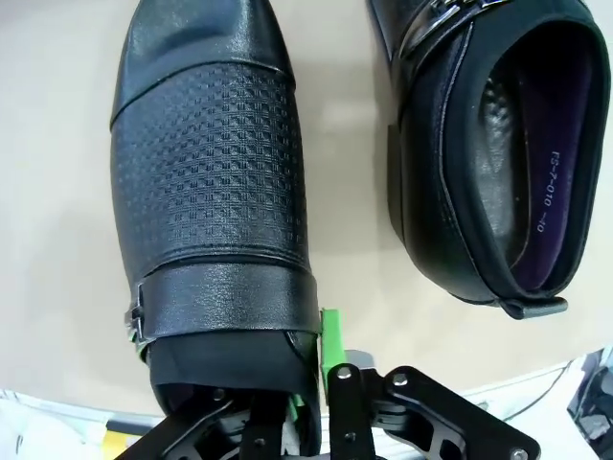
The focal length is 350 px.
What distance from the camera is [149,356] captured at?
10.4 cm

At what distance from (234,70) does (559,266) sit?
0.490ft

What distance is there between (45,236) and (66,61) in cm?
10.6

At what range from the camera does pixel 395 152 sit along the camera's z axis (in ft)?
0.551

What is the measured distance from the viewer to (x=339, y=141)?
0.176 m

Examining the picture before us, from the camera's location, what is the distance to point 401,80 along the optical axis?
129 millimetres

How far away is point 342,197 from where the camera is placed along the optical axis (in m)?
0.187

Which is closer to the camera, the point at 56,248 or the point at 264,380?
the point at 264,380

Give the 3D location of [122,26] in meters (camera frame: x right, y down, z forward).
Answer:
(-0.097, -0.110, 0.141)

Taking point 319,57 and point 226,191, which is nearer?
point 226,191

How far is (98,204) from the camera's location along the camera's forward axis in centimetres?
17.3

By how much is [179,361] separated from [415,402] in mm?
71

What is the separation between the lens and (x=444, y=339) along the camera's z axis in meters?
0.231

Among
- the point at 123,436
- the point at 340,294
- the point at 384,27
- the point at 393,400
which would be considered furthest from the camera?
the point at 123,436

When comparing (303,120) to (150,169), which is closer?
(150,169)

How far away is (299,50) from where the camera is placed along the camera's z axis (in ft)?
0.516

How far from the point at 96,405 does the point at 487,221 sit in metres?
0.301

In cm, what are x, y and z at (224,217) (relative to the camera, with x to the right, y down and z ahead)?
(-2.7, -0.6, 11.0)

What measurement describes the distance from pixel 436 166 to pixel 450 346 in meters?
0.168

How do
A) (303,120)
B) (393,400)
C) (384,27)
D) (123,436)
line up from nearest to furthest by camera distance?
(393,400)
(384,27)
(303,120)
(123,436)

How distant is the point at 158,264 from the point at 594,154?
0.169 metres

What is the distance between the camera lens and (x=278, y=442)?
7.8cm

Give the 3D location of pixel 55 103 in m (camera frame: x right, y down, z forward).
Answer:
(-0.142, -0.074, 0.149)
